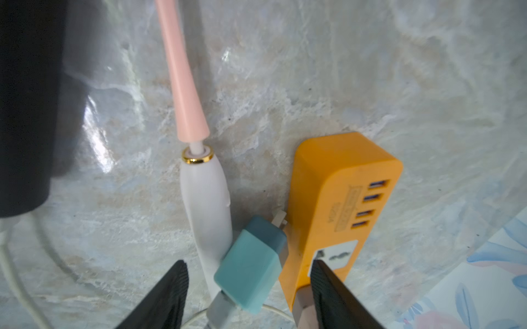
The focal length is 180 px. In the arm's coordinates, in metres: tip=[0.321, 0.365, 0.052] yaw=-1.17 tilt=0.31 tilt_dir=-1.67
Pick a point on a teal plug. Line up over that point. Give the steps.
Teal plug: pixel (246, 277)
Where the gripper would land: (246, 241)
Error right in the picture ~ -0.004 m
Error up in the picture ~ -0.011 m
Picture right, in the arm's axes = (cos(yaw), sin(yaw)) = (cos(-1.17), sin(-1.17)) = (0.390, -0.921)
Picture up, in the arm's axes = (-sin(yaw), cos(yaw)) = (0.921, 0.390)
Move = error right * picture right + error up * picture up = -0.004 * (0.390, -0.921) + (-0.011) * (0.921, 0.390) = (-0.012, -0.001) m
Target = tip + move = (0.321, 0.365) + (-0.012, -0.001) = (0.309, 0.364) m
Distance to move = sqrt((-0.012)**2 + (-0.001)**2) = 0.012 m
Lined up before moving (within 0.02 m)? 0.012 < 0.02, so yes
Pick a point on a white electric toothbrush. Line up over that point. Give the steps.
White electric toothbrush: pixel (202, 176)
Where the gripper would land: (246, 241)
Error right in the picture ~ -0.018 m
Error up in the picture ~ 0.045 m
Picture right, in the arm's axes = (cos(yaw), sin(yaw)) = (cos(-1.17), sin(-1.17)) = (0.390, -0.921)
Picture up, in the arm's axes = (-sin(yaw), cos(yaw)) = (0.921, 0.390)
Move = error right * picture right + error up * picture up = -0.018 * (0.390, -0.921) + 0.045 * (0.921, 0.390) = (0.034, 0.034) m
Target = tip + move = (0.321, 0.365) + (0.034, 0.034) = (0.355, 0.399) m
Distance to move = sqrt(0.034**2 + 0.034**2) = 0.048 m
Lined up before moving (within 0.02 m)? 0.048 >= 0.02, so no
